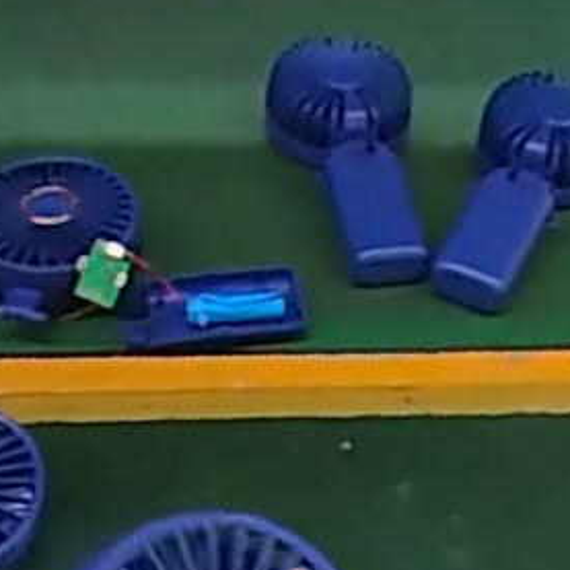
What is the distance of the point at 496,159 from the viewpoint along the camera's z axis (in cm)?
73.5

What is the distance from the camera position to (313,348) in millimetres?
655

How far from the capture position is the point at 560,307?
67.2 cm

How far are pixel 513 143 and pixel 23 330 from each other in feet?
0.94

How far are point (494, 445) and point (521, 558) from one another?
61mm

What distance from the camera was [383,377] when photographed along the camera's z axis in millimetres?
641

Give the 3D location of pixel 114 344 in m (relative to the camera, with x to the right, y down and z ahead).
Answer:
(-0.085, 0.030, 0.659)

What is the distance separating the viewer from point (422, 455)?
615 millimetres

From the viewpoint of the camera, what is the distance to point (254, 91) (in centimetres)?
78.9

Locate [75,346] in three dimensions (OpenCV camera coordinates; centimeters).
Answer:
(-10.3, 3.1, 65.6)

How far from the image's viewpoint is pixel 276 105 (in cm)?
76.3

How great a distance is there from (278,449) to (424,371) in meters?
0.09

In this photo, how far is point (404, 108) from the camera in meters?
0.77

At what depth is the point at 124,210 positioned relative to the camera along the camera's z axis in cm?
67.9

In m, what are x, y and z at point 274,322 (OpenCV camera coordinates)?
(-0.005, 0.019, 0.660)

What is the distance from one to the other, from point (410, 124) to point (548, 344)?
0.557 feet

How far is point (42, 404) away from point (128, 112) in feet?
0.82

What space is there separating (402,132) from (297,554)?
0.43 metres
